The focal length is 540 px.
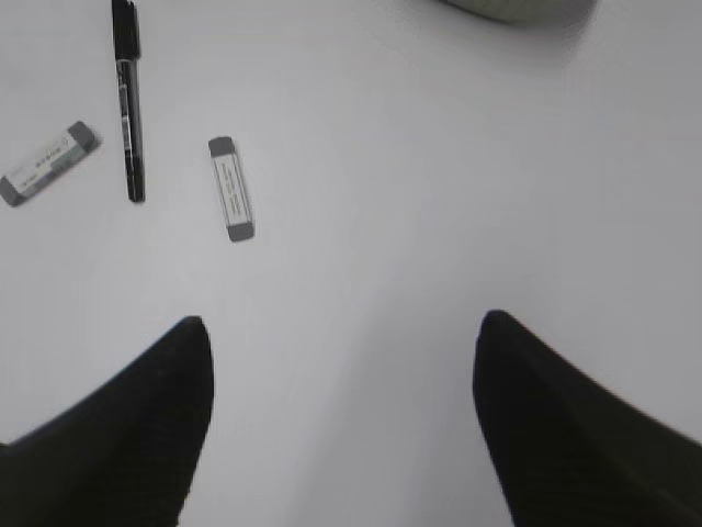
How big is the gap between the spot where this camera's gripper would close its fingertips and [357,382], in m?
0.218

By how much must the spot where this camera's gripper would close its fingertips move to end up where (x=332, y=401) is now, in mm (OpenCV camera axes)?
(-11, 70, 207)

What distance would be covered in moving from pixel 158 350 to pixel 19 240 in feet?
0.916

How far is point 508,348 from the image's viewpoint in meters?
0.101

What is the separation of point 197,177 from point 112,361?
0.122 m

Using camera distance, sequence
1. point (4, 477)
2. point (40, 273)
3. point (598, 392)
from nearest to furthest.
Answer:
point (4, 477), point (598, 392), point (40, 273)

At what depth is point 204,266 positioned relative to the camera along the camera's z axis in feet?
1.094

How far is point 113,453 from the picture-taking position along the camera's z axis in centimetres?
7.3

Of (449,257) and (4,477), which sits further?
(449,257)

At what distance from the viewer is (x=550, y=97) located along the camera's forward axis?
0.379 metres

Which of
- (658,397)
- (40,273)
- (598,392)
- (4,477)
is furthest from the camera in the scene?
(658,397)

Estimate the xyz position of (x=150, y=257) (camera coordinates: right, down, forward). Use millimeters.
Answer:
(-124, 8, 331)

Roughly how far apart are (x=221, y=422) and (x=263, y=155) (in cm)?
16.7

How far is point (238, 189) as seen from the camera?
1.100ft

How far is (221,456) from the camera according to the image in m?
0.316

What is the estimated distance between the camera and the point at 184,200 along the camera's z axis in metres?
0.339

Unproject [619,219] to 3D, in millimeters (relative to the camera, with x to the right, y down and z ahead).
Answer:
(181, -17, 368)

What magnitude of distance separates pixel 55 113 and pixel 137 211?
8.1 centimetres

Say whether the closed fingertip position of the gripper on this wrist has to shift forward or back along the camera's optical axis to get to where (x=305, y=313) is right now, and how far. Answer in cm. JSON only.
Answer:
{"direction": "forward", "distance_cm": 21.4}

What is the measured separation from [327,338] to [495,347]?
0.766ft

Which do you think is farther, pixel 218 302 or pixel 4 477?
pixel 218 302

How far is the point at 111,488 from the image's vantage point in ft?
0.235

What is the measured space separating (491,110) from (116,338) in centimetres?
28.3

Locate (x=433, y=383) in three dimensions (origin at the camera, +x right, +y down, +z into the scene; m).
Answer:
(0.050, 0.087, 0.336)

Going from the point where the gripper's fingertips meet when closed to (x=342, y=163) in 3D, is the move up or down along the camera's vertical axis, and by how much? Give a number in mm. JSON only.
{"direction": "up", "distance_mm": 78}

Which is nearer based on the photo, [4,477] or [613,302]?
[4,477]

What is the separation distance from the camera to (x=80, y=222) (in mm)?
330
